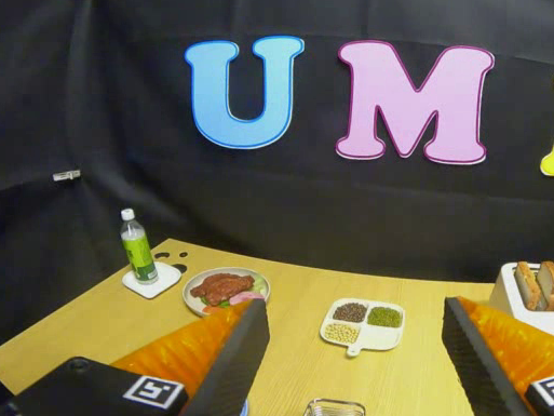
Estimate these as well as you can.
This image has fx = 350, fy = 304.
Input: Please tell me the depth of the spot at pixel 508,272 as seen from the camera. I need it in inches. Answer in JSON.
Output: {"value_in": 19.8}
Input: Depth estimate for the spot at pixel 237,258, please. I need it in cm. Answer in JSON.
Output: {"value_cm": 100.4}
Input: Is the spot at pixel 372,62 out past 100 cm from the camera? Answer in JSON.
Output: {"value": false}
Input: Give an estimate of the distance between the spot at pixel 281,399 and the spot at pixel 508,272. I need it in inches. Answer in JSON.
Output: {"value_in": 17.9}
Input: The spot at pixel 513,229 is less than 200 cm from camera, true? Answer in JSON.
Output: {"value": true}
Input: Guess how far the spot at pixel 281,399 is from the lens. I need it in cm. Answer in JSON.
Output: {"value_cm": 50.7}
